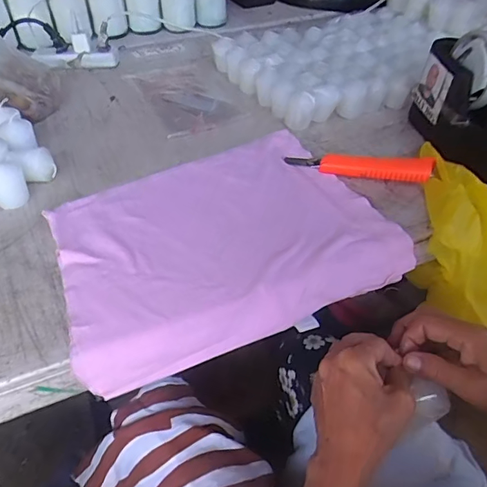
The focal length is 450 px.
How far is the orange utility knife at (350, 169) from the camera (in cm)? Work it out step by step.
Edge pixels: (285, 162), (435, 167)
True size across the view ≈ 16.8 cm
Size in pixels = √((435 - 285)² + (167 - 162)²) = 150 px
Depth = focal length · true size / size in pixels = 450 · 16.8 / 150 = 50.4 cm
